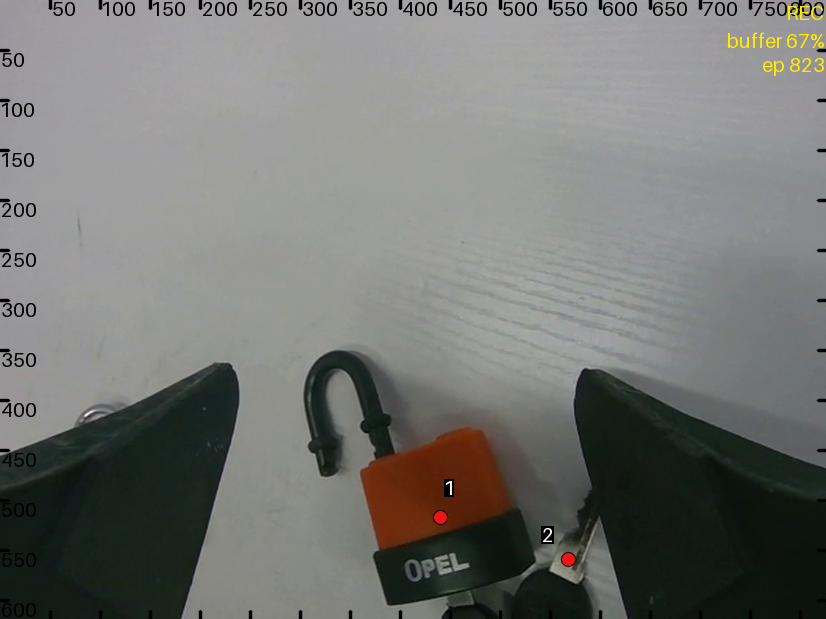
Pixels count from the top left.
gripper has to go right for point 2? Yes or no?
yes
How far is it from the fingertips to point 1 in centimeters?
Around 4.3 cm, I'd say.
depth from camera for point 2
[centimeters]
Roughly 16.1 cm.
